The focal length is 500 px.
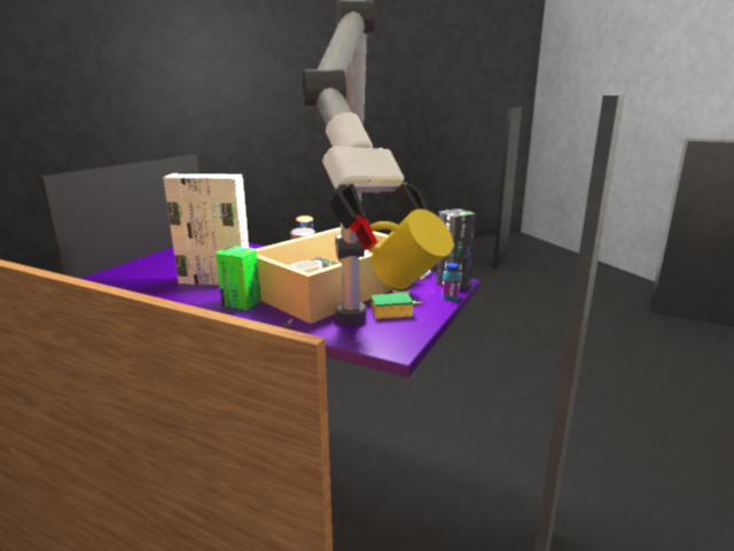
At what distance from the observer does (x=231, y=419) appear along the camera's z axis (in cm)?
75.3

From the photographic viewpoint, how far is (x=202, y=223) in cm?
135.6

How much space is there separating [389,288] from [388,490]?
2.787ft

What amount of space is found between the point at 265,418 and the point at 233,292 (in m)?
0.589

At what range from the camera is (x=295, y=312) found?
47.70 inches

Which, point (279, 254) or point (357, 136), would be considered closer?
point (357, 136)

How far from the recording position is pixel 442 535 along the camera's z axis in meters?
1.607

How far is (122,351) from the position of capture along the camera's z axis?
82.9 centimetres

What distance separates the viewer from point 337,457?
6.404ft

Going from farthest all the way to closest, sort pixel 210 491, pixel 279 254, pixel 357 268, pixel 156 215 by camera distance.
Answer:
pixel 156 215 → pixel 279 254 → pixel 357 268 → pixel 210 491

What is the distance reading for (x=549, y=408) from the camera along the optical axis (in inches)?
88.63

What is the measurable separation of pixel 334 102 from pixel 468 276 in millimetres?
766

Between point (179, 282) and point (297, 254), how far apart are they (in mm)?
349

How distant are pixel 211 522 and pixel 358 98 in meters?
0.812

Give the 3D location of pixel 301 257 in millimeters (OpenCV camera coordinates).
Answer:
(-190, -51, 1436)

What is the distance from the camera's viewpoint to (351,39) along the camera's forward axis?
32.49 inches

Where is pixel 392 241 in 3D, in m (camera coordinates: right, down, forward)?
(0.035, -0.046, 0.669)

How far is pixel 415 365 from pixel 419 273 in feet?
1.321

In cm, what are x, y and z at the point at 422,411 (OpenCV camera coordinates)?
(24.9, 60.9, 223.0)

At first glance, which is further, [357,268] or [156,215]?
[156,215]

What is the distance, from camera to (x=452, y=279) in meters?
1.280

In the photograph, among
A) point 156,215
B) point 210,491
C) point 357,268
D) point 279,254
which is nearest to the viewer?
point 210,491

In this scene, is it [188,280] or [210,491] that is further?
[188,280]
